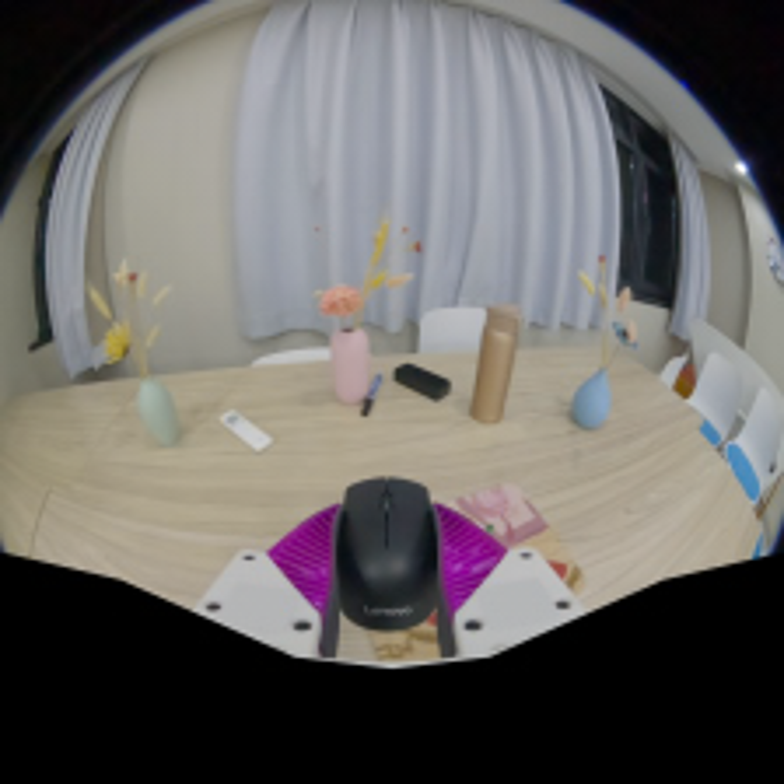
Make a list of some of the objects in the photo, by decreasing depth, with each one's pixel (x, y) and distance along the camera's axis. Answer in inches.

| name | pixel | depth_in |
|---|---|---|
| white chair | [446, 330] | 44.8 |
| pink vase | [351, 351] | 21.0 |
| white remote control | [239, 425] | 20.3 |
| blue vase | [593, 400] | 19.4 |
| brown cylindrical bottle | [502, 323] | 17.9 |
| artificial flower | [341, 299] | 17.9 |
| light green vase | [155, 404] | 15.8 |

